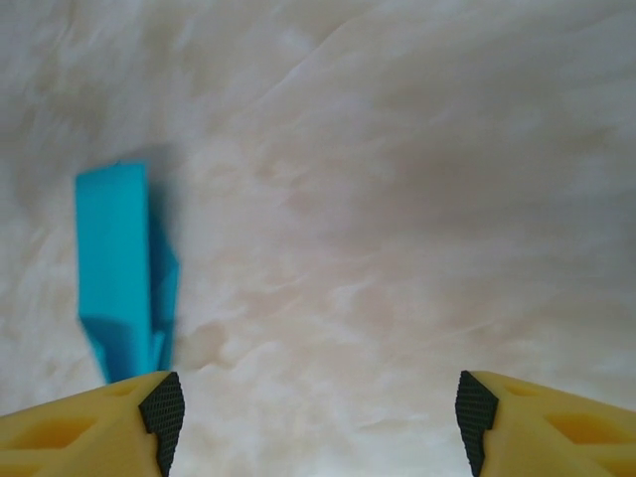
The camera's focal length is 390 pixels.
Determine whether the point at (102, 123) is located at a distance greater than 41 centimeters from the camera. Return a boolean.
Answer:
false
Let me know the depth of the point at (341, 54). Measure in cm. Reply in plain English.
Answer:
I'd estimate 20.7 centimeters.
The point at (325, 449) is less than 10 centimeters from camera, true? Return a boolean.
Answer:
false
